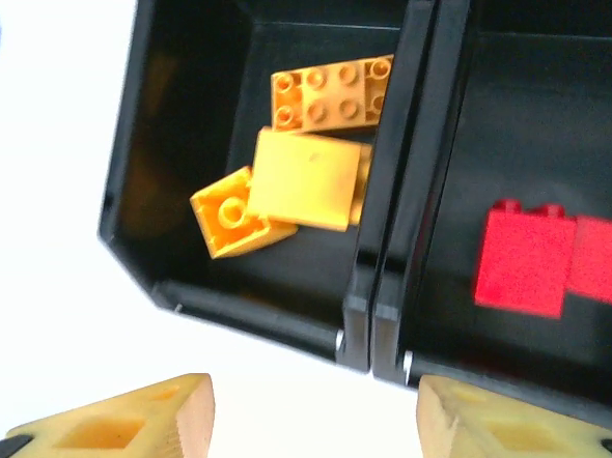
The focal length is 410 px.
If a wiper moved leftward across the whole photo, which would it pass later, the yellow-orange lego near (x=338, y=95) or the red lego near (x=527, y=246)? the yellow-orange lego
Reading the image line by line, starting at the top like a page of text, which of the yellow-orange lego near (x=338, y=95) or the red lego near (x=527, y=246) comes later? the red lego
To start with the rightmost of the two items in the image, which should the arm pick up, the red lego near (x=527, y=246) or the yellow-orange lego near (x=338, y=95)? the red lego
